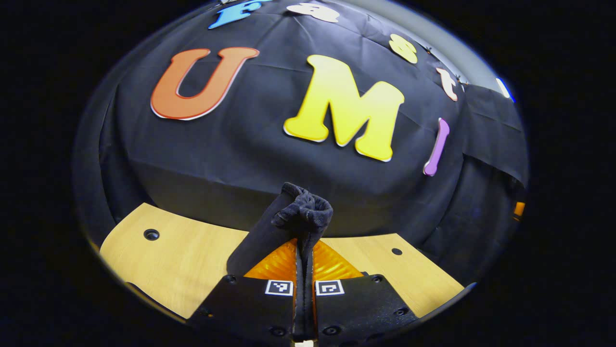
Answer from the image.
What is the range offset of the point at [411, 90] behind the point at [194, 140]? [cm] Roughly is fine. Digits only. 10
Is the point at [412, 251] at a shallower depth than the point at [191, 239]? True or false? False.
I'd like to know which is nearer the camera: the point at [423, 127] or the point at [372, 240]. point at [423, 127]
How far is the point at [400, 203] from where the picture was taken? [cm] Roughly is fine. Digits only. 51
